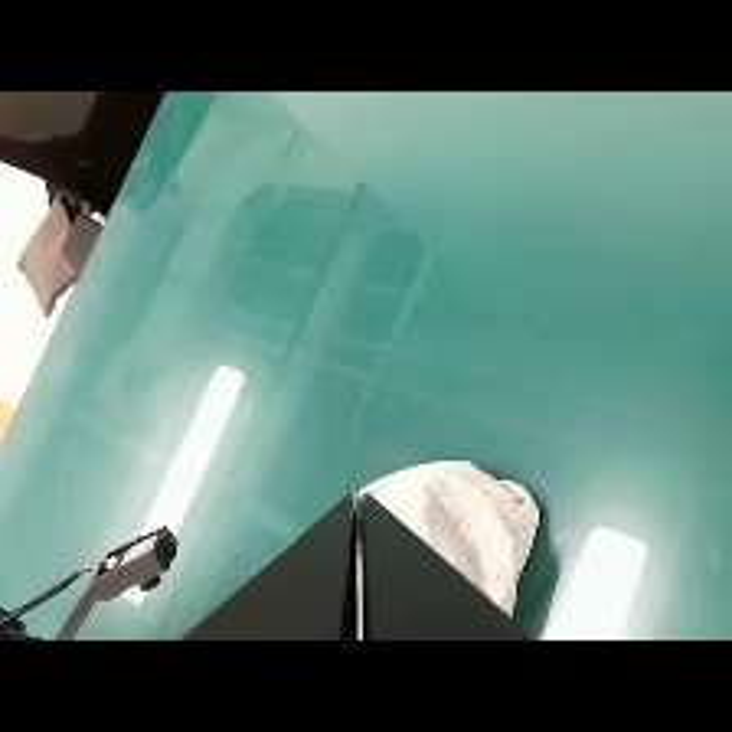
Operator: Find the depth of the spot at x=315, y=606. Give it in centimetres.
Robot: 11.4
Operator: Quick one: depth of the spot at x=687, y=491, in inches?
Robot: 16.9
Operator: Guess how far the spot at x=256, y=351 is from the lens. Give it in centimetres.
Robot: 67.8
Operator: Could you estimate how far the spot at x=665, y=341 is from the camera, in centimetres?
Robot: 46.8
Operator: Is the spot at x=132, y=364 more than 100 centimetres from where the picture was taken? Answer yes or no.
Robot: no
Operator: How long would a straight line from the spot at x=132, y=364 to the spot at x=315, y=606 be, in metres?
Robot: 0.699
